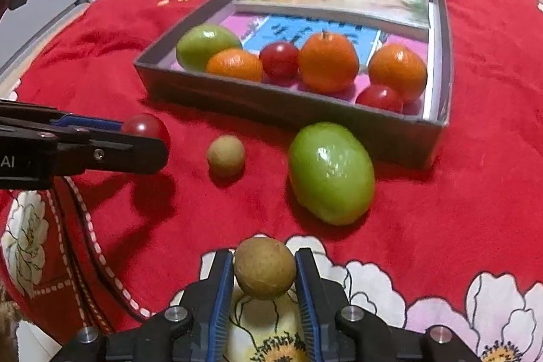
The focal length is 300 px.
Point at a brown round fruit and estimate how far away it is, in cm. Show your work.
Location: (264, 264)
Edges: (265, 237), (265, 300)
Size in the image = 300 - 237 = 63 px
Real size ~ 2.4 cm
Distance from the camera = focal length * real size / size in the image = 300 * 2.4 / 63 = 11.4 cm
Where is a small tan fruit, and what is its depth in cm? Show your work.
Location: (227, 151)
Edges: (225, 135), (225, 178)
Size in the image = 178 - 135 = 43 px
Real size ~ 2.6 cm
Distance from the camera = focal length * real size / size in the image = 300 * 2.6 / 43 = 18.1 cm
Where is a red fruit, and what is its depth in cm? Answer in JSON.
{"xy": [379, 97], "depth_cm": 15.4}
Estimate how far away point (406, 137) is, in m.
0.145
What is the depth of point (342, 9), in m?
0.243
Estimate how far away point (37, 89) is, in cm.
27.5
